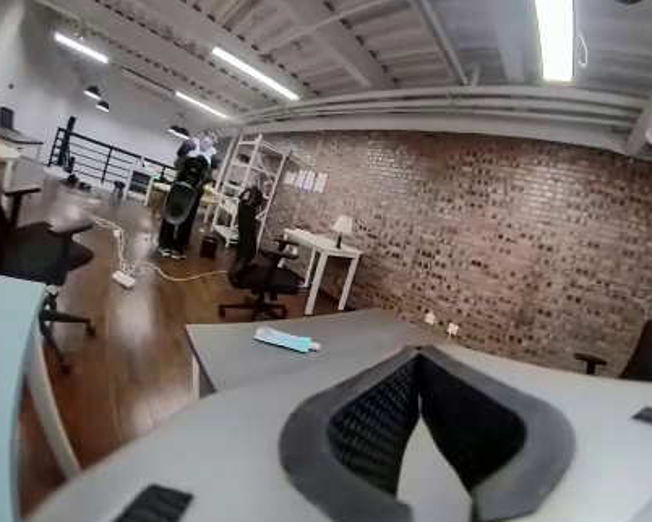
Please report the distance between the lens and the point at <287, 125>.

Close to 434.3 centimeters.

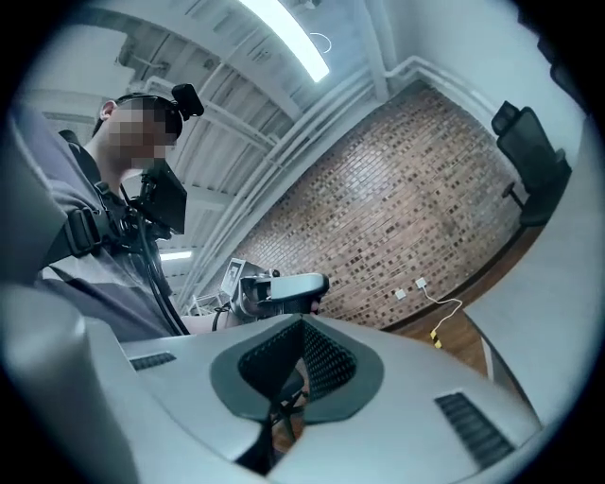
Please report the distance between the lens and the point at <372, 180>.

Close to 143.4 centimeters.

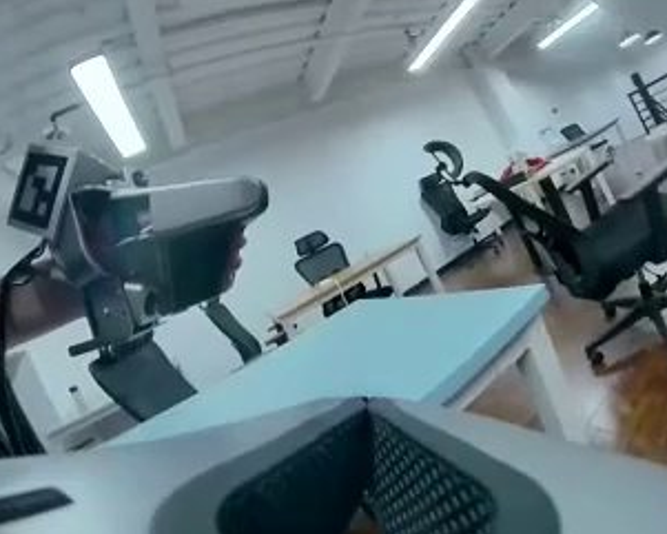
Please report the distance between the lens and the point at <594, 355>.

Close to 110.2 centimeters.

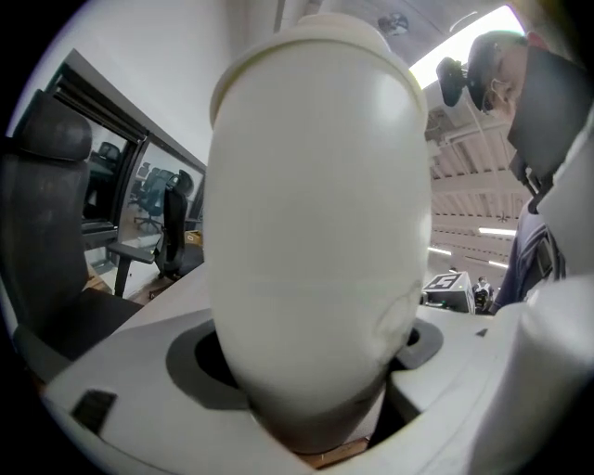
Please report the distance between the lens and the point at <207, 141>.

Close to 116.3 centimeters.

